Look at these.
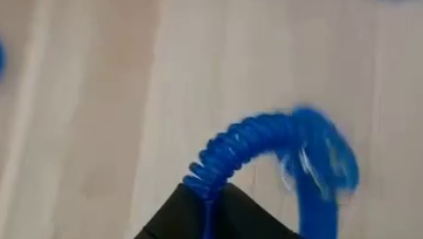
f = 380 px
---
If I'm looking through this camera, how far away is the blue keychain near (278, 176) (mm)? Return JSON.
{"answer_mm": 236}
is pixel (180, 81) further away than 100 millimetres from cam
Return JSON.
{"answer": true}
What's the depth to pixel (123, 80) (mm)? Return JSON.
{"answer_mm": 256}
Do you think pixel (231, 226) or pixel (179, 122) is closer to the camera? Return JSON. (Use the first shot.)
{"answer": "pixel (231, 226)"}
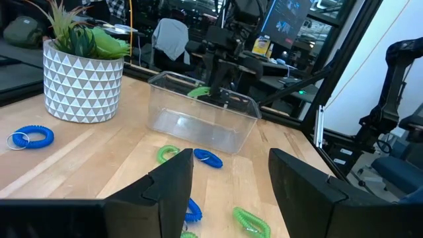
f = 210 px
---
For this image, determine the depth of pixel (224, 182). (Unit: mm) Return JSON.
{"answer_mm": 378}
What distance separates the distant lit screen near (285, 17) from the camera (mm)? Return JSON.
{"answer_mm": 1311}
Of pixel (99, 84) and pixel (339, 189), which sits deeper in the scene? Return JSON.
{"answer": "pixel (99, 84)"}
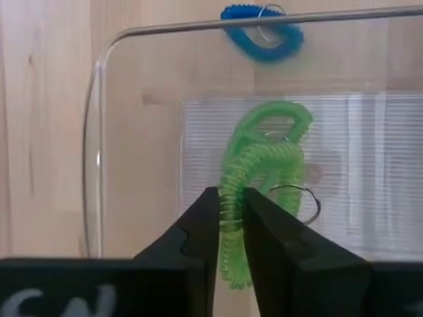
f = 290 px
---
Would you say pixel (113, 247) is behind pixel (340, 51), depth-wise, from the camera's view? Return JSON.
{"answer": true}
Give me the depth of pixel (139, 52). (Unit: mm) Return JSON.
{"answer_mm": 238}
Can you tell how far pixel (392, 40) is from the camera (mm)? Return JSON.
{"answer_mm": 202}
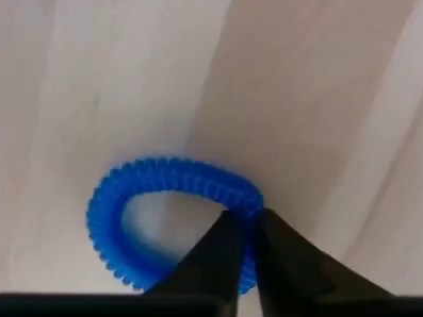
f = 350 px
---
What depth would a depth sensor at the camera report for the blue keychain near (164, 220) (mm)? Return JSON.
{"answer_mm": 112}
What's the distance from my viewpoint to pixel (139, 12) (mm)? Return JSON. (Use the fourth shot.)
{"answer_mm": 97}
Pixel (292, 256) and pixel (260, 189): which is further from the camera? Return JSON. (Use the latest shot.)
{"answer": "pixel (260, 189)"}
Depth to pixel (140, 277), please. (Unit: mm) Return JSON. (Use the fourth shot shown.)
{"answer_mm": 111}
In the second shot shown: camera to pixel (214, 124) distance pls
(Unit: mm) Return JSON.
{"answer_mm": 435}
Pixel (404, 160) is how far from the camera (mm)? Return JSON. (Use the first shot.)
{"answer_mm": 236}
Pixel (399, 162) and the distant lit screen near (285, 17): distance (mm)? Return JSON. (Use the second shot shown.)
{"answer_mm": 2110}
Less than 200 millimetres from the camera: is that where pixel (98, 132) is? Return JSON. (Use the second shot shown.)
{"answer": false}
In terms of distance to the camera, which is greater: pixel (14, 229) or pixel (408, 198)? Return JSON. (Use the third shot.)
{"answer": "pixel (14, 229)"}
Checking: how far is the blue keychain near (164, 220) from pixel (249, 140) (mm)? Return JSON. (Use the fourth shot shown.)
{"answer_mm": 38}
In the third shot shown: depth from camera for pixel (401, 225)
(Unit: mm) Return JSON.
{"answer_mm": 203}
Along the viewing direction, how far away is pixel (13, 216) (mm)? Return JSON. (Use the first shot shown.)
{"answer_mm": 237}
